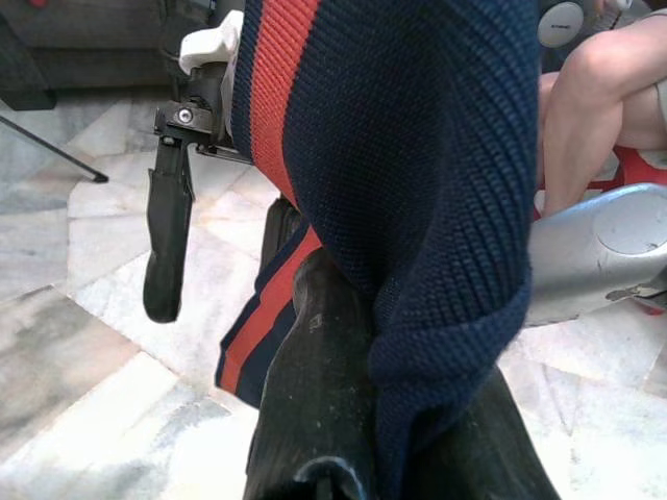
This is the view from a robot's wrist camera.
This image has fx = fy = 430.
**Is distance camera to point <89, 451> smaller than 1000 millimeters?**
yes

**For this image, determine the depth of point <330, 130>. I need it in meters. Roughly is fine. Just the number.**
0.06

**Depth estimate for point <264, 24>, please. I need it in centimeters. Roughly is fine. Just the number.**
7

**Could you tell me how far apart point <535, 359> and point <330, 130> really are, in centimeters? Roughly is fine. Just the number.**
100

